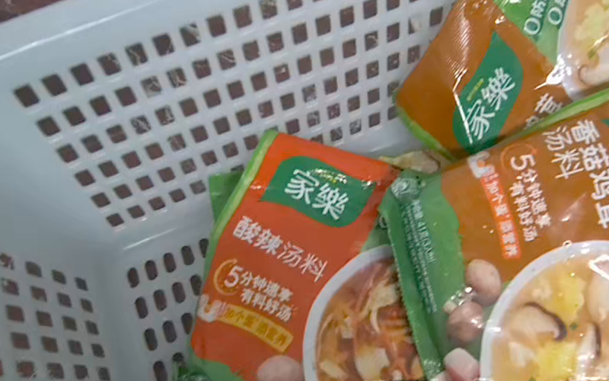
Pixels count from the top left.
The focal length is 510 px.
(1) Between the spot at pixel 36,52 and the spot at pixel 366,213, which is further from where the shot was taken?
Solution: the spot at pixel 366,213
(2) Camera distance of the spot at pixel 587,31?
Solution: 22.9cm
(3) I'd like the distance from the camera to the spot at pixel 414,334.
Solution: 20.2cm
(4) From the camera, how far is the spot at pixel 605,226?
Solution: 20.2cm
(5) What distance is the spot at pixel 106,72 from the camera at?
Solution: 20.6cm
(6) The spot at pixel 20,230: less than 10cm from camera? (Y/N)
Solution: N
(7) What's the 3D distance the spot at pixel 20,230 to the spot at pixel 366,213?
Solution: 14.2cm
